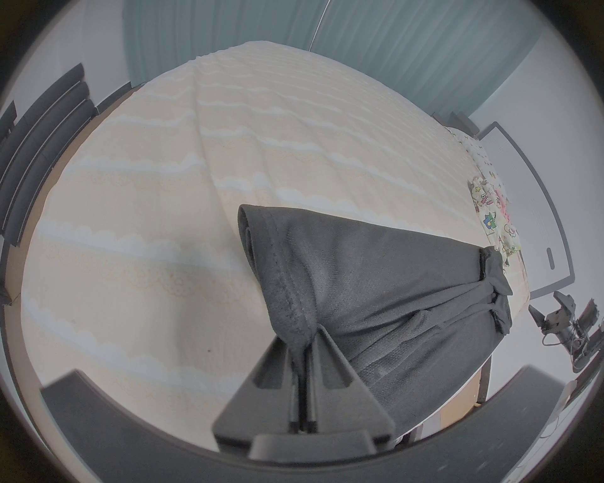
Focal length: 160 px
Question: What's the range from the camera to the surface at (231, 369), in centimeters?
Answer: Around 7.7 cm.

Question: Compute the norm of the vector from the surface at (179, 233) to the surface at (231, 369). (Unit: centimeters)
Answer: Around 9.3 cm.

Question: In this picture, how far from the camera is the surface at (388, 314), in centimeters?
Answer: Around 12.5 cm.

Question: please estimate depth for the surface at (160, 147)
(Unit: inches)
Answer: Around 4.4 in.

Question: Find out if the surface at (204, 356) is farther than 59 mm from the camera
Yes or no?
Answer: Yes.

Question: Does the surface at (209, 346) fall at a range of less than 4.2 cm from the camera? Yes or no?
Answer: No.

